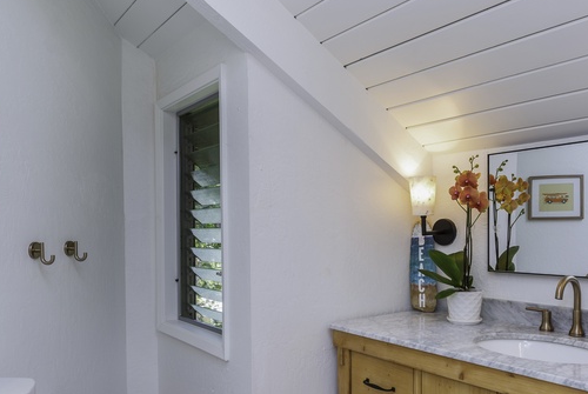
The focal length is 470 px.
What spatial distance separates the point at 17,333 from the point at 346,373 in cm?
111

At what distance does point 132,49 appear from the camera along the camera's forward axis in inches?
92.7

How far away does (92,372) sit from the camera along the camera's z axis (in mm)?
1948

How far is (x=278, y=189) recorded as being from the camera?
1.67 m

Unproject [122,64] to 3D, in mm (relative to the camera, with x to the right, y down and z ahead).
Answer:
(-768, -598, 2314)

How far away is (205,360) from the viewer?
1880 millimetres

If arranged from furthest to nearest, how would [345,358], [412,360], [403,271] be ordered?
[403,271]
[345,358]
[412,360]

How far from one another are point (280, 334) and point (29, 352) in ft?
2.69

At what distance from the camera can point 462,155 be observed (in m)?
1.99

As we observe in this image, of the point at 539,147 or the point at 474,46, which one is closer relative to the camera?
the point at 474,46

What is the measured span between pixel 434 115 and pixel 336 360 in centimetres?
103

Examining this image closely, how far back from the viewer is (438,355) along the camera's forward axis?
1.34 meters

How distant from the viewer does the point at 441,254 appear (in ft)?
5.83

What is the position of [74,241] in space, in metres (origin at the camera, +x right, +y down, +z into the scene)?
(-0.82, 0.18, 1.86)

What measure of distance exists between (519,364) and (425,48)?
1019mm

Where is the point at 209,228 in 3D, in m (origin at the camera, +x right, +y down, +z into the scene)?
(-0.36, 0.15, 2.10)

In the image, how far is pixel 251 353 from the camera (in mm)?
1579

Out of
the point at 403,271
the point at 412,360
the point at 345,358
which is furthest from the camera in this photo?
the point at 403,271

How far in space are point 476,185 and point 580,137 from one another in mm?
399

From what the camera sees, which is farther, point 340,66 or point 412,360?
point 340,66

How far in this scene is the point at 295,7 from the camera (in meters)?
1.63

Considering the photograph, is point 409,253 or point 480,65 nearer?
point 480,65

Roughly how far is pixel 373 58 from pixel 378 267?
828 millimetres
